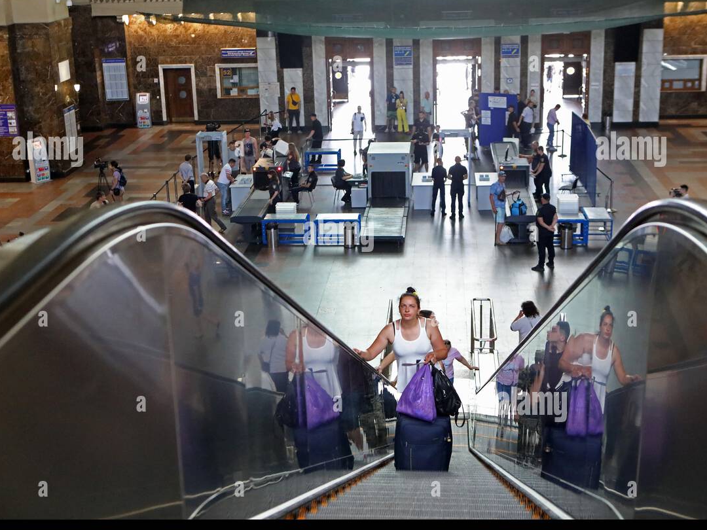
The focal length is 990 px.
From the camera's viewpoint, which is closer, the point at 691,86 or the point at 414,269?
the point at 414,269

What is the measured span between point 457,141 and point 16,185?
12.1 m

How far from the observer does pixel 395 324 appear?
304 inches

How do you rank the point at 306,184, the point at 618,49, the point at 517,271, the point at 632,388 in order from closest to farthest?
1. the point at 632,388
2. the point at 517,271
3. the point at 306,184
4. the point at 618,49

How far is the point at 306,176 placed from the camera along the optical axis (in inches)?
887

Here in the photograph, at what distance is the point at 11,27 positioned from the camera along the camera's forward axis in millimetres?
23316

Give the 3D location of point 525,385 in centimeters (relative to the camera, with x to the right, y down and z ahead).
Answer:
(141, 99, 816)

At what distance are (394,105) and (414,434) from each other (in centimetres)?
2256

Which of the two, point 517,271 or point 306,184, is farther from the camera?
point 306,184

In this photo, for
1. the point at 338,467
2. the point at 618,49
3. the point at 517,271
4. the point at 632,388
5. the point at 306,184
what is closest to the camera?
the point at 632,388

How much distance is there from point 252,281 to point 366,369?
11.0 ft

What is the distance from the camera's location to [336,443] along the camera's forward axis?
7.23 meters

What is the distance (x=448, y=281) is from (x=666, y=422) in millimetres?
12495

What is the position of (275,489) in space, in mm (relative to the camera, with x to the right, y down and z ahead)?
(-421, 1219, 5354)

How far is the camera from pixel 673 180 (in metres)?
22.2

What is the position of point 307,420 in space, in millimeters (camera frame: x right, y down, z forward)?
(-304, 1023, 6500)

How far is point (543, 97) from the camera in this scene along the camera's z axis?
30.3 m

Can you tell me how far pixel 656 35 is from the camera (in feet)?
92.7

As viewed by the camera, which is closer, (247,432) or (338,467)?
(247,432)

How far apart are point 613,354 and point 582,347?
82 centimetres

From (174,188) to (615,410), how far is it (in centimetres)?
1855

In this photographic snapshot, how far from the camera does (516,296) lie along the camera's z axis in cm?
1567

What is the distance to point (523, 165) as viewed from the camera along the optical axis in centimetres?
2219
